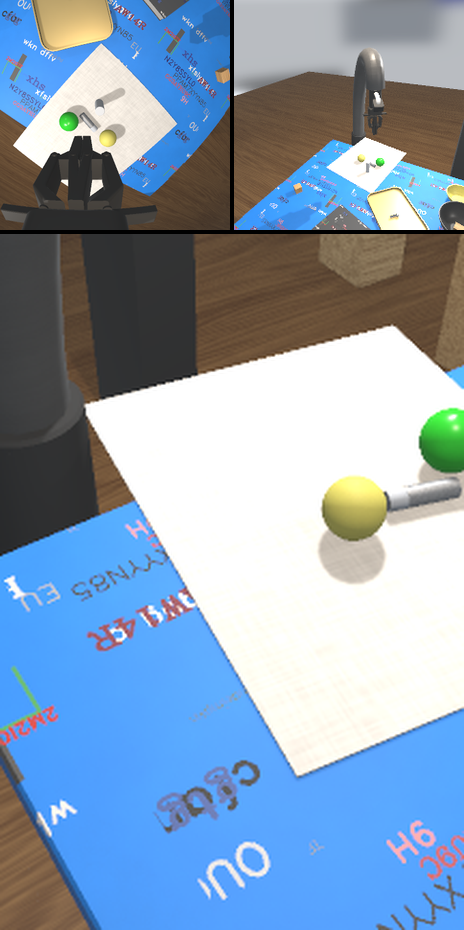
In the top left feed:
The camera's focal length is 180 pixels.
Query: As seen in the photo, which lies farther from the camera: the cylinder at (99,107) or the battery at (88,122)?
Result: battery
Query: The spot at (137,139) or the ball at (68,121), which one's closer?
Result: ball at (68,121)
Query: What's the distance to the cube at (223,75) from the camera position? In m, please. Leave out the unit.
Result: 0.372
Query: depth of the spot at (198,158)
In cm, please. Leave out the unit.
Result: 168.3
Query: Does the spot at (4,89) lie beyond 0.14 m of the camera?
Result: yes
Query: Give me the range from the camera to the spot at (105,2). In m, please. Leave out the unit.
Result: 0.311
